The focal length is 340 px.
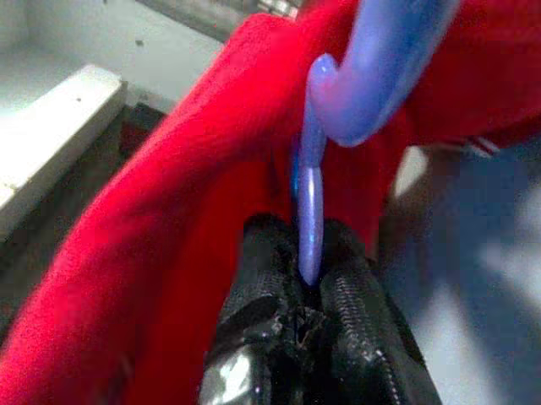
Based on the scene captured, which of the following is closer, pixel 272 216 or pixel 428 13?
pixel 428 13

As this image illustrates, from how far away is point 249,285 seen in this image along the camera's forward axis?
6.0cm

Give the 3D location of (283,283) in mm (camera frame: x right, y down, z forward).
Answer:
(2, 15, 60)

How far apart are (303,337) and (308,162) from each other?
0.032 m

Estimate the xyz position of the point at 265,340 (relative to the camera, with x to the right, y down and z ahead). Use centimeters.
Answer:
(-0.1, 2.2, 5.3)

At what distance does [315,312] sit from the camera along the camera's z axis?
62 millimetres

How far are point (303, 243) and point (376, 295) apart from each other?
0.64 inches

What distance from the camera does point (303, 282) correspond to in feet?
0.220

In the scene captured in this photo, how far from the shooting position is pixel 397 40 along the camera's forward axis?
4.7 centimetres

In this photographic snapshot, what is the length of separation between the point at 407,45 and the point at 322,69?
1.7cm

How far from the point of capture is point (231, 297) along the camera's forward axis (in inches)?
2.39

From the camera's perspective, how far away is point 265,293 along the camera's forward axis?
0.058m

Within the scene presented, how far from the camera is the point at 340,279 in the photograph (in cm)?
6.4

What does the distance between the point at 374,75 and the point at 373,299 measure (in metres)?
0.037

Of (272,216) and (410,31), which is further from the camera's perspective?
(272,216)

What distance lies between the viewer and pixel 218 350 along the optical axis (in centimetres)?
5.5

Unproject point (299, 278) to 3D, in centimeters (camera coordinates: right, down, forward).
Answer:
(0.6, 1.5, 6.6)

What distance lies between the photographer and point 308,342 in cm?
5.8

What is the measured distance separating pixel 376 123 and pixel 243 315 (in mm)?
38

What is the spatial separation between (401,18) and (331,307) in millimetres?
47
